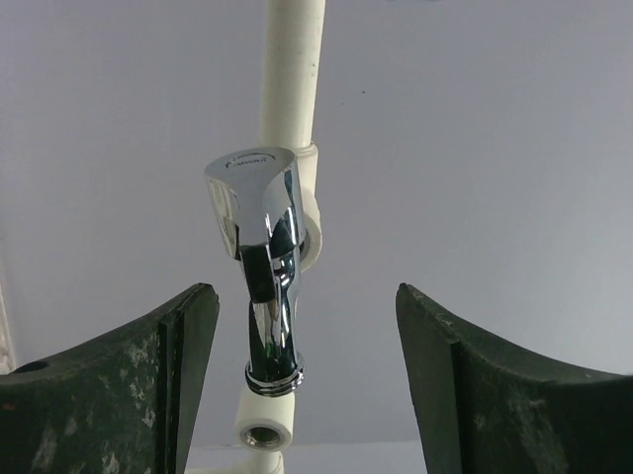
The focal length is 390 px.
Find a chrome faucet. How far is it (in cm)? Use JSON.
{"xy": [253, 183], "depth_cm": 10.7}
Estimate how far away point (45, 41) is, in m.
0.457
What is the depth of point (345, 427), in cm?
69.8
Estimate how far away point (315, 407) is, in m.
0.676
